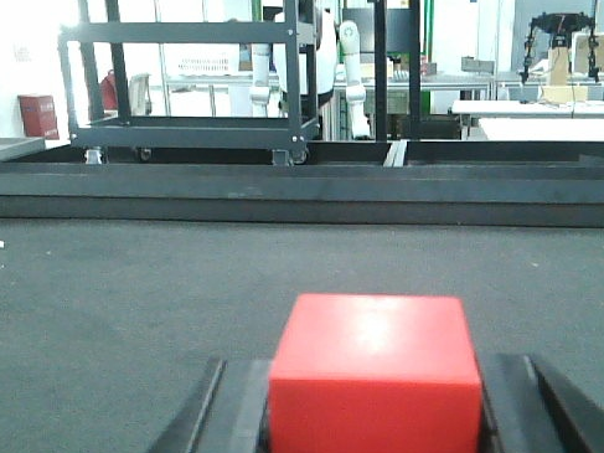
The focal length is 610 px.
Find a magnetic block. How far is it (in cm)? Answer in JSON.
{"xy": [376, 425], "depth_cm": 8.9}
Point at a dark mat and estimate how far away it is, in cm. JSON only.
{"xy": [119, 313], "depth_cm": 70.2}
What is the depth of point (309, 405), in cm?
8.9
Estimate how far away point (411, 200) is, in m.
0.993
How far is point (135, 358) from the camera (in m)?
0.601
